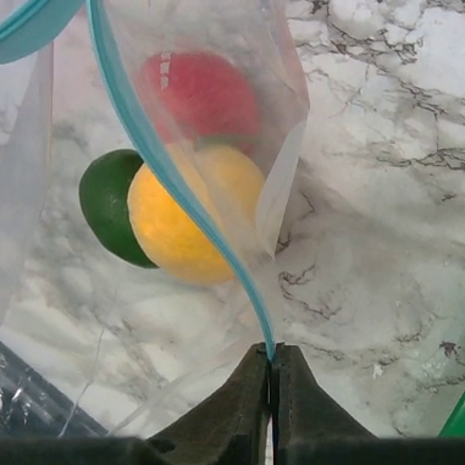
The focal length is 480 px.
Query: In pixel coordinates where y counts downward from the top row, which of the yellow fruit at x=172, y=241 or the red fruit at x=197, y=89 has the larger y value?
Result: The yellow fruit.
Query: Suppose someone nudged the yellow fruit at x=172, y=241 farther from the gripper. In the camera's view, would it shift right or left?
Result: Left.
